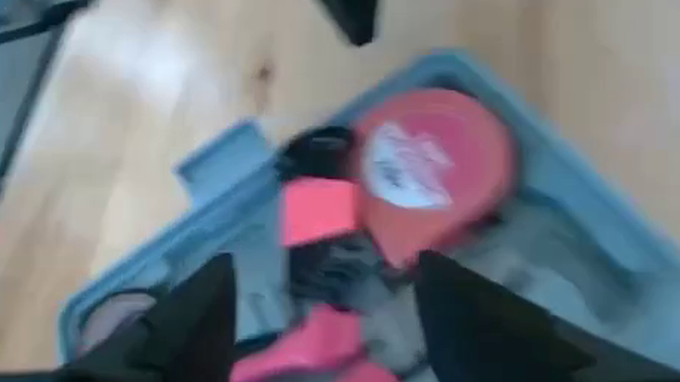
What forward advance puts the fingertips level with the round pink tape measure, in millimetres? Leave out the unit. 61
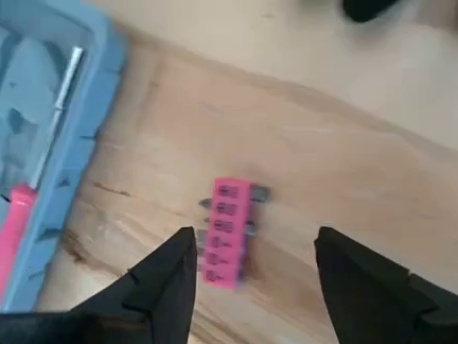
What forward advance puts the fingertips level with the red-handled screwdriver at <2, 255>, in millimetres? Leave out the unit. 74
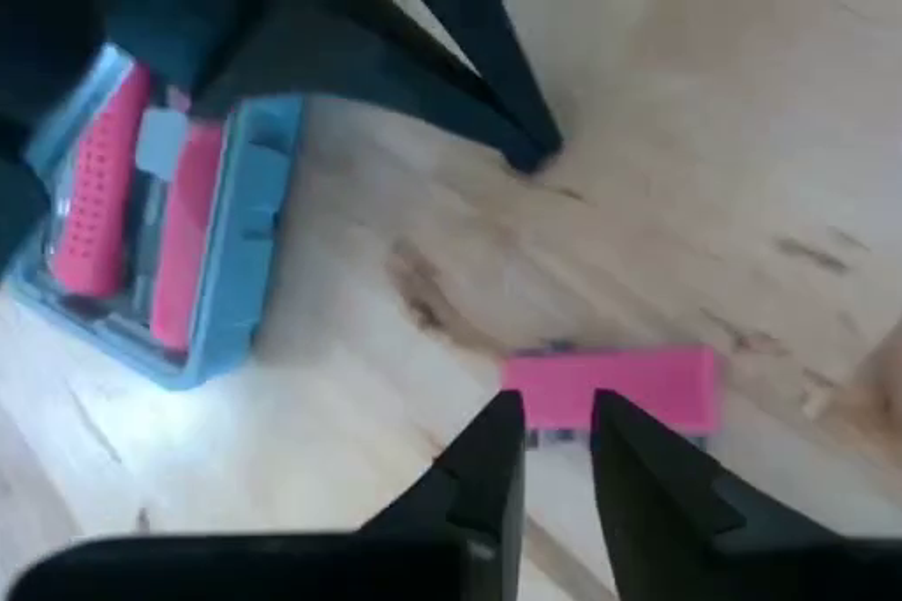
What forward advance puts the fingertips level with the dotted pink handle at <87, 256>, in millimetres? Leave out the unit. 96
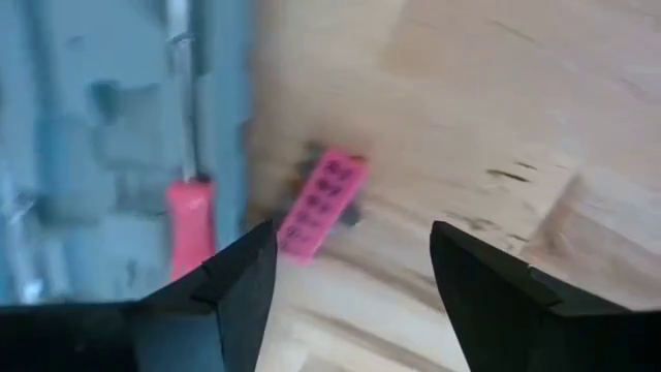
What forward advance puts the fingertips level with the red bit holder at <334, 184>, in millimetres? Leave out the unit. 28
